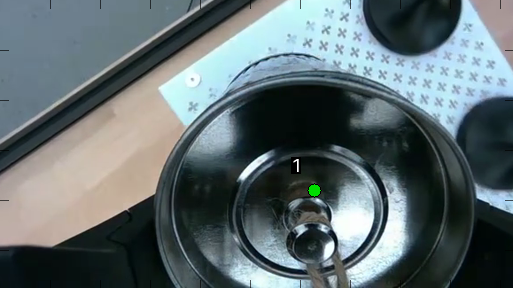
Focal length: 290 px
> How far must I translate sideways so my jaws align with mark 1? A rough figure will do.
Right by 2 millimetres.
